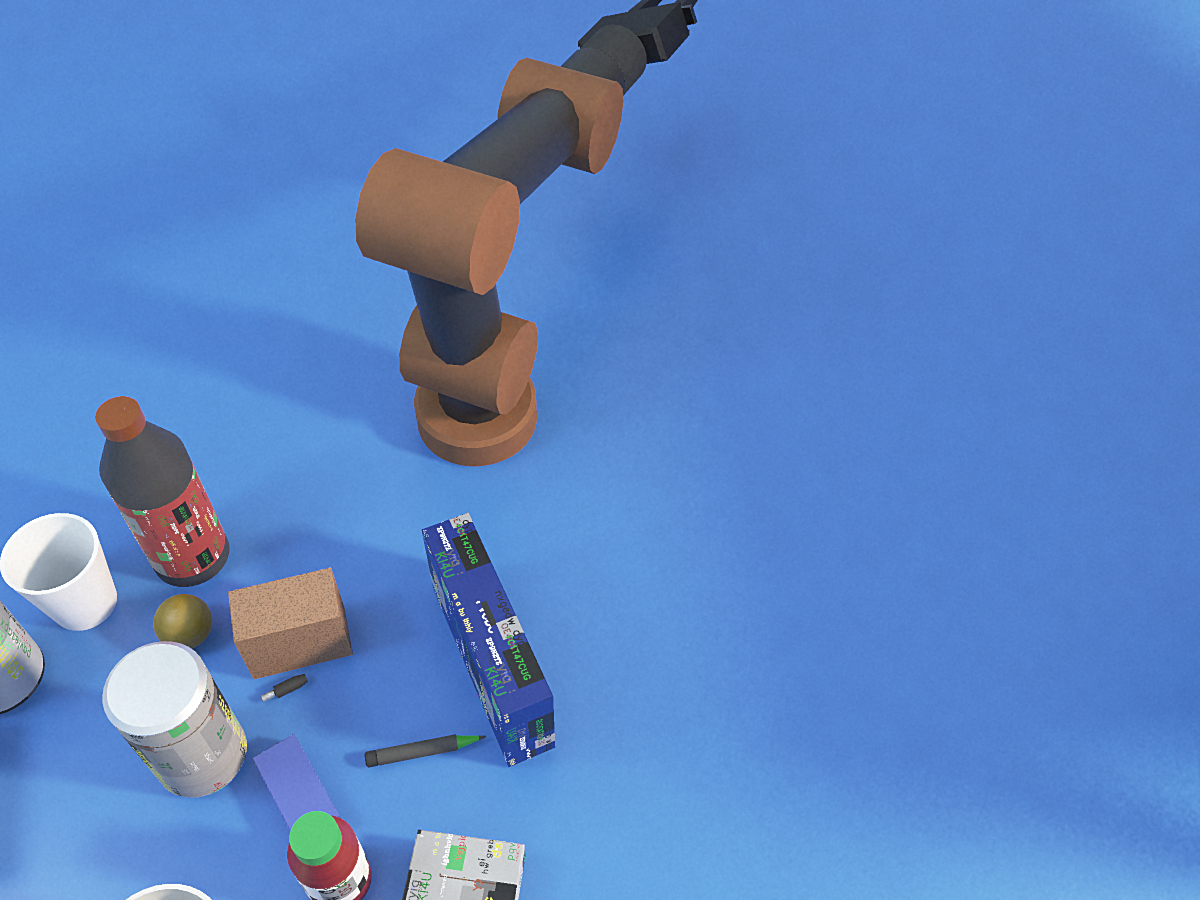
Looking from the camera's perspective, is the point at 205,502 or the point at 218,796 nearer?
the point at 218,796

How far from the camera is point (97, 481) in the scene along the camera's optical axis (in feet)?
3.25

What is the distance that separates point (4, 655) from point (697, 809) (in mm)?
506

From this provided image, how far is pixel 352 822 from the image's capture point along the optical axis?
822 millimetres

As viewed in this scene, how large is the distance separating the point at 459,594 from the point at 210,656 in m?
0.22

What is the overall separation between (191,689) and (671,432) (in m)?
0.46

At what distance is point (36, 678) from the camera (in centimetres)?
86.8

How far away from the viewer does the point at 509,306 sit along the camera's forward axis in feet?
3.67

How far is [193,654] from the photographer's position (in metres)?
0.77

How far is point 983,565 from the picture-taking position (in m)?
0.95

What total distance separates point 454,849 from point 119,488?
0.35 metres

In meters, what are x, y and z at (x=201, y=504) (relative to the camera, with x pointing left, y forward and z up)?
(0.303, 0.881, -0.041)

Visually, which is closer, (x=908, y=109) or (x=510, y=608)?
(x=510, y=608)

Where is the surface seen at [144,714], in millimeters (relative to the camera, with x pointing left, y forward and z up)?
(290, 738, -169)

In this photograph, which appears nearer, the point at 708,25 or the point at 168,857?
the point at 168,857

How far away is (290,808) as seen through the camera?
2.648ft

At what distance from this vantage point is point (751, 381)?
3.500ft

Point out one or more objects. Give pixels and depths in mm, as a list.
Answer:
- plug (285,687): 871 mm
- bottle (160,495): 833 mm
